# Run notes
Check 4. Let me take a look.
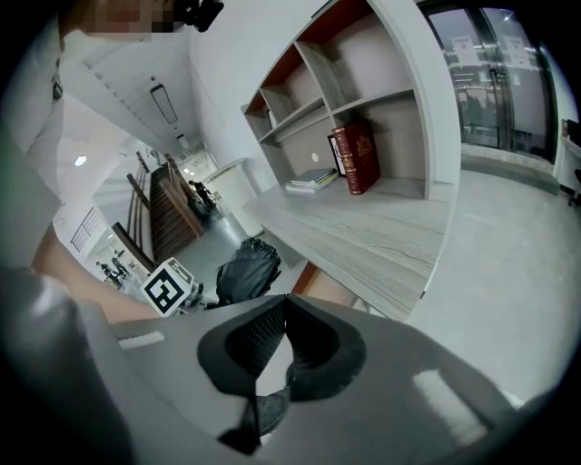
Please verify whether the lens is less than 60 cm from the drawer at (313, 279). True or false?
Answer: true
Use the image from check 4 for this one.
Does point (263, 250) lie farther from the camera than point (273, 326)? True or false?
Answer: true
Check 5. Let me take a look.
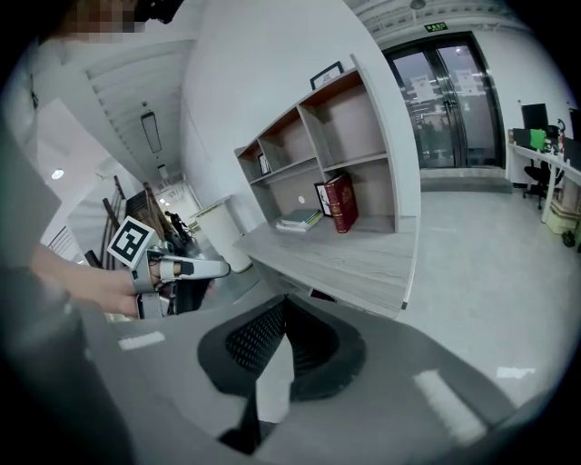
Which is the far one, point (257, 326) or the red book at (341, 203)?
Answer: the red book at (341, 203)
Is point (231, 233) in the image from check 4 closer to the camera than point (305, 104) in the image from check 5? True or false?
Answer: false
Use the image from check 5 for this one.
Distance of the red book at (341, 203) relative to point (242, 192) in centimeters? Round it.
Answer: around 119 cm
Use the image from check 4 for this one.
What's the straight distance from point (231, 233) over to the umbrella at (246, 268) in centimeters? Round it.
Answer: around 187 cm
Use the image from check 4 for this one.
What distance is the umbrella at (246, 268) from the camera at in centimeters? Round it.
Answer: around 25 cm
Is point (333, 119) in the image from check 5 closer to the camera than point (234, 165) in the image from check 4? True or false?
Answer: true
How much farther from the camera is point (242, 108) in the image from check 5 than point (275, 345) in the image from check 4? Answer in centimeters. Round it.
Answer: 69 cm
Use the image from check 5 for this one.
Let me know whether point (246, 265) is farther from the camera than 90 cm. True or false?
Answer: true
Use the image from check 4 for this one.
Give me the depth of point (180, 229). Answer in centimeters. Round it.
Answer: around 258 cm
